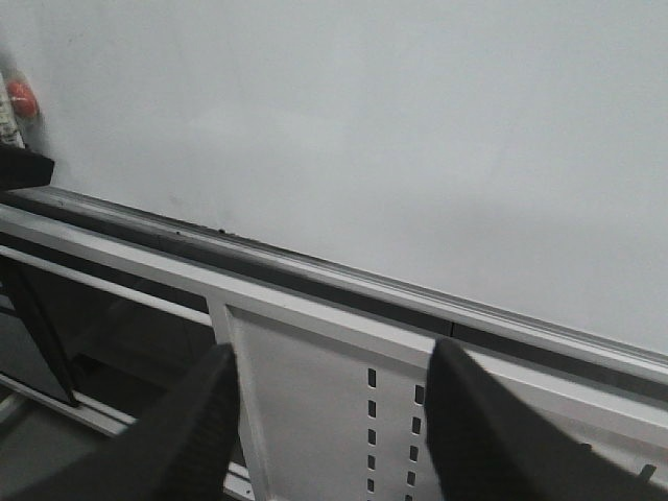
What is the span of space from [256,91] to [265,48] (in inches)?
1.07

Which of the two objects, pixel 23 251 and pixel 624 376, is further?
pixel 23 251

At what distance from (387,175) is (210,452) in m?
0.224

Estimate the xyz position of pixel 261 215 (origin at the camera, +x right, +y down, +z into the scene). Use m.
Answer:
(-0.054, -0.017, 0.358)

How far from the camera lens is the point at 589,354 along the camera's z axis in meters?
0.300

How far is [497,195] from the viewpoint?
273 millimetres

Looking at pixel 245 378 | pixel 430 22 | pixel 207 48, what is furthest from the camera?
pixel 245 378

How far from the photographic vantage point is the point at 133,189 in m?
0.402

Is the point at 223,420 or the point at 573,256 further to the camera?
the point at 573,256

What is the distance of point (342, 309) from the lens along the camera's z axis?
0.383 metres

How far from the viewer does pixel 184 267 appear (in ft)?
1.428

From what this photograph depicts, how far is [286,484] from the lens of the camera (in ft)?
2.013

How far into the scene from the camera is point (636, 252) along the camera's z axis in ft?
0.847

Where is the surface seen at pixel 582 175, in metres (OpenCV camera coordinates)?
(0.118, -0.031, 0.248)

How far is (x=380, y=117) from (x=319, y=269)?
5.00 inches

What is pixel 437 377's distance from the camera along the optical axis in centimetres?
10.6

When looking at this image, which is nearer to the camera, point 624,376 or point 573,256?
point 573,256

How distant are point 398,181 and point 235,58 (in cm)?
11.7

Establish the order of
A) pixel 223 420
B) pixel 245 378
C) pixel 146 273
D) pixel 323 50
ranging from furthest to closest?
pixel 245 378 > pixel 146 273 > pixel 323 50 > pixel 223 420

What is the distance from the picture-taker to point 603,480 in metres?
0.063

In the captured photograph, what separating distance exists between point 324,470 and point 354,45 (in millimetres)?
451

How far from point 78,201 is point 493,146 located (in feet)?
1.140

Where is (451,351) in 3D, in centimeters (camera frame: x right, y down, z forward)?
(2.3, 2.2, 10.3)
